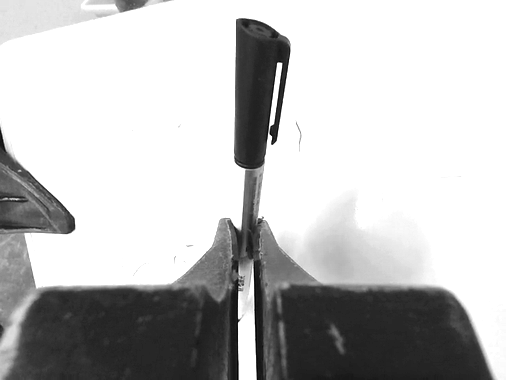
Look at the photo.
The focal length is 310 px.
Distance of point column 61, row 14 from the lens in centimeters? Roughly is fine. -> about 65 centimetres
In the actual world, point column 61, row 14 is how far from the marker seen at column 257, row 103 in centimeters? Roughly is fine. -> about 78 centimetres
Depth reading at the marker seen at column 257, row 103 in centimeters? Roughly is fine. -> about 9 centimetres
